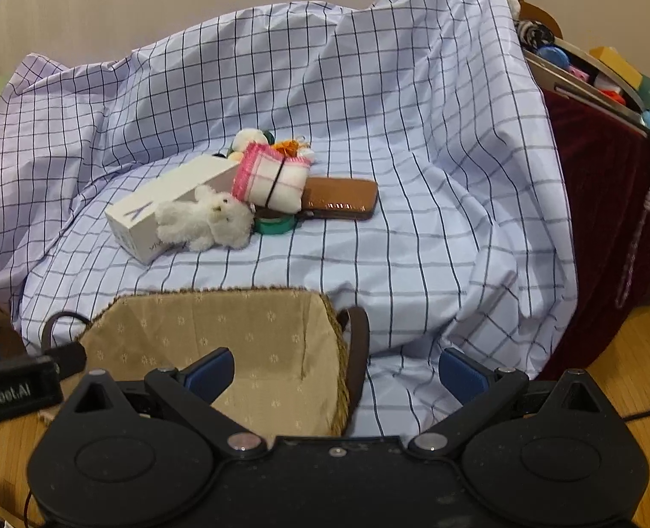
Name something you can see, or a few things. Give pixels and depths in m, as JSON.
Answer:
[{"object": "dark red cloth", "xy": [604, 205], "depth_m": 0.215}, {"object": "woven basket", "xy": [335, 333], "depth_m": 0.239}, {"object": "rolled pink cloth", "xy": [272, 183], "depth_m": 0.326}]

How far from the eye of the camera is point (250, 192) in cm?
32.4

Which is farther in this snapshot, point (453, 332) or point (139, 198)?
point (139, 198)

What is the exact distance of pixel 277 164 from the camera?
1.110 feet

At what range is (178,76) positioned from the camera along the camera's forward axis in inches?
18.53

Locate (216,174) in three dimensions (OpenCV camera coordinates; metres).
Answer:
(-0.140, -0.116, 0.384)

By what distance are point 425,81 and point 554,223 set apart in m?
0.358

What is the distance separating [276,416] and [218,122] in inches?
21.18

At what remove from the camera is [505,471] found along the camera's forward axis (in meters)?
0.040

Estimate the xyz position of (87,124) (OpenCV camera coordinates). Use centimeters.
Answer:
(-48.1, -28.2, 46.2)

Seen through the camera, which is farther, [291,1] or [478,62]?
[291,1]

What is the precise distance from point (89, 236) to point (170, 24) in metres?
0.440

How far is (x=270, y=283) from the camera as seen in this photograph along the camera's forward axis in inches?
12.10

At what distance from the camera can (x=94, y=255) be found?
0.356 metres

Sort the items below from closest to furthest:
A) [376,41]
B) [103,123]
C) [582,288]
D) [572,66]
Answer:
[582,288]
[572,66]
[376,41]
[103,123]

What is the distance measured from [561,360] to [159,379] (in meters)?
0.434

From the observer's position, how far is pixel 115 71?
18.53 inches

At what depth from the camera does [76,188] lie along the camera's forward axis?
1.458ft
